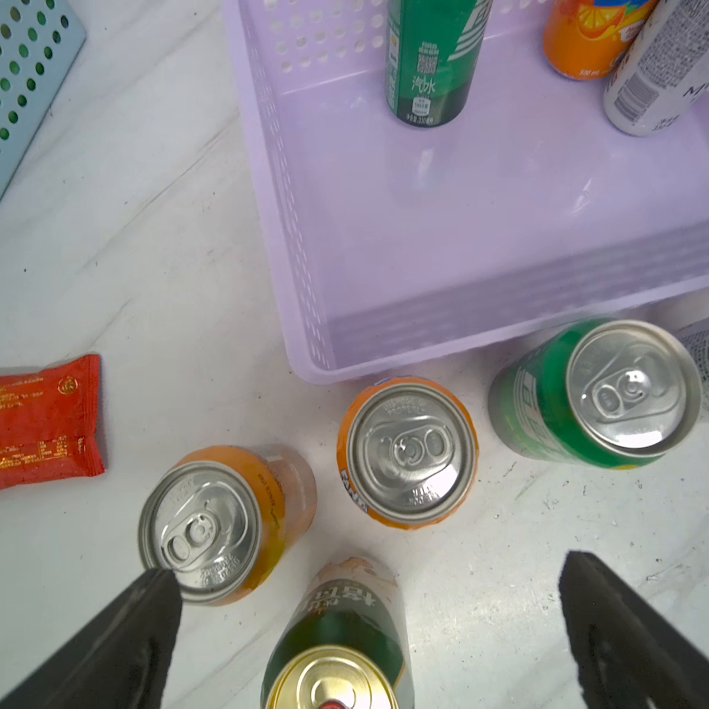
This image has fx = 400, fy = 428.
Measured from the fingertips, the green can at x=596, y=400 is 13.0 cm away.
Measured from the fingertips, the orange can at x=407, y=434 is 7.8 cm away.
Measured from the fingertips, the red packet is 28.7 cm away.
